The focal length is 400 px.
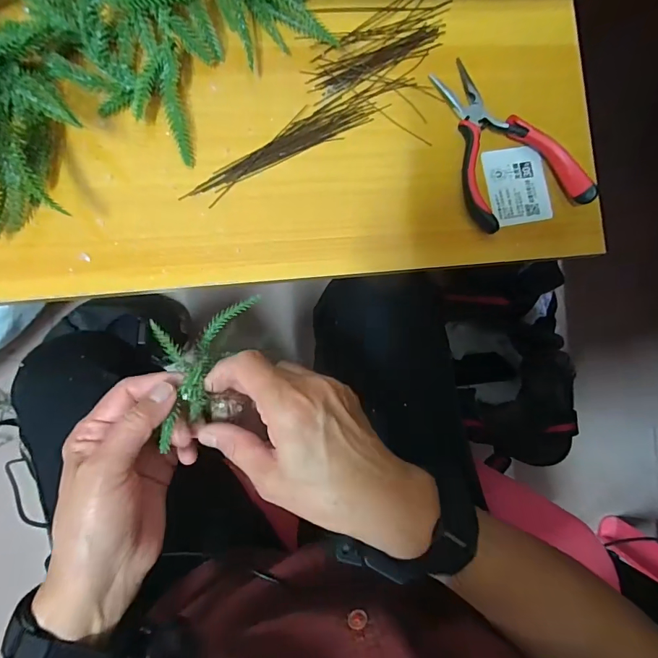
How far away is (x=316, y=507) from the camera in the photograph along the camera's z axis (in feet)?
0.72

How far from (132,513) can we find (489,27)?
0.42 m

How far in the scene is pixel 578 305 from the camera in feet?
2.74

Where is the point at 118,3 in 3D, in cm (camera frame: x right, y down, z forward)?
(-13.5, -20.8, 25.9)

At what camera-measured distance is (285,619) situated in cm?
28.3

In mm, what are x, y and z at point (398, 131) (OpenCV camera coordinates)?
(52, -148, 302)

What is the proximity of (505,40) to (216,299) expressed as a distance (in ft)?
2.02

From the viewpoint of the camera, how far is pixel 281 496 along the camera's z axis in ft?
0.74

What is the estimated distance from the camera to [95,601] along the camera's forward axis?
0.22 metres

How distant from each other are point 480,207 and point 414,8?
16.2 centimetres

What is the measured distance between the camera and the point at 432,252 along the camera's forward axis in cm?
29.7

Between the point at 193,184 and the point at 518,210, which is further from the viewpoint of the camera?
the point at 518,210

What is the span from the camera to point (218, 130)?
28.7cm

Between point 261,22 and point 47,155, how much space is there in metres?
0.17

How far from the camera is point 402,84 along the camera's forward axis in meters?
0.30

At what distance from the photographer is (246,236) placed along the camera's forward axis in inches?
11.21

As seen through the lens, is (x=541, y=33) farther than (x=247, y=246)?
Yes

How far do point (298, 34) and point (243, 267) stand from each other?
0.18 m

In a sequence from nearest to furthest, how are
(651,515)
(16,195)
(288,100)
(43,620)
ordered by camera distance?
1. (43,620)
2. (16,195)
3. (288,100)
4. (651,515)

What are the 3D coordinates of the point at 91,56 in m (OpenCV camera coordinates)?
(-0.155, -0.177, 0.263)

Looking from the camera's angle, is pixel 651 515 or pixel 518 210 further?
pixel 651 515

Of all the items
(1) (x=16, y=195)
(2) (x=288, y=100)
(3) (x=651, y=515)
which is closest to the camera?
(1) (x=16, y=195)

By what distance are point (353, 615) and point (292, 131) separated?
0.33 metres
